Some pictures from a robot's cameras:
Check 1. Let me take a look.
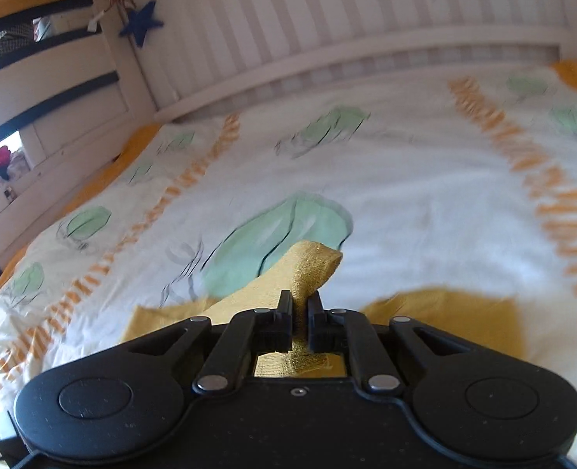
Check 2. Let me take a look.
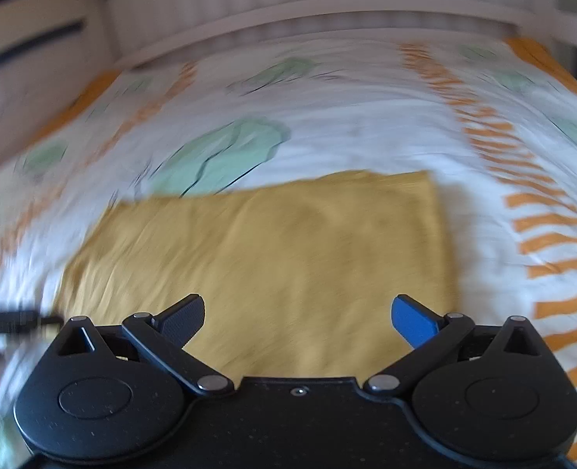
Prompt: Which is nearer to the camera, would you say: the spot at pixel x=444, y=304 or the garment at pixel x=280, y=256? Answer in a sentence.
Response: Checking the spot at pixel x=444, y=304 against the garment at pixel x=280, y=256, the one with less depth is the spot at pixel x=444, y=304.

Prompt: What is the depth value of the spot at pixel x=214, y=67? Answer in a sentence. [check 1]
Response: The camera is separated from the spot at pixel x=214, y=67 by 101.2 cm.

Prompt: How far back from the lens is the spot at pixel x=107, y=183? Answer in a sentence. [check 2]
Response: The estimated depth of the spot at pixel x=107, y=183 from the camera is 44.5 cm.

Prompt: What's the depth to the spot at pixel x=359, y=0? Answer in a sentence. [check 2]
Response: Looking through the camera, the spot at pixel x=359, y=0 is about 72.0 cm away.

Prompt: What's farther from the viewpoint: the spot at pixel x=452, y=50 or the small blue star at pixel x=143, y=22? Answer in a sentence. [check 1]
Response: Of the spot at pixel x=452, y=50 and the small blue star at pixel x=143, y=22, the more remote from the camera is the small blue star at pixel x=143, y=22.

